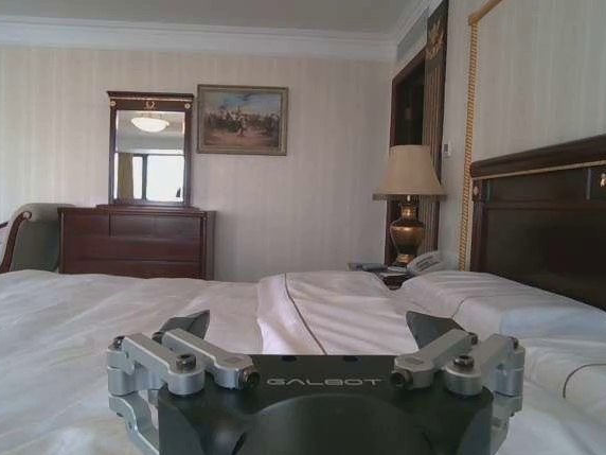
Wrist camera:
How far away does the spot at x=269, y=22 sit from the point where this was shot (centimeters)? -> About 346.5 cm.
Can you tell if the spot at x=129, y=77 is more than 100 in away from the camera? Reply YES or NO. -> YES.
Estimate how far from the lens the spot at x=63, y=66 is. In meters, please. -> About 3.508 m.
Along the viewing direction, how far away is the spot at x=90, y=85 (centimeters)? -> About 353.6 cm.
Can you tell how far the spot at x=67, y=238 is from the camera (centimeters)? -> About 314.9 cm.
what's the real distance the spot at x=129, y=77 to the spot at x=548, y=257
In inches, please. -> About 136.2 in.
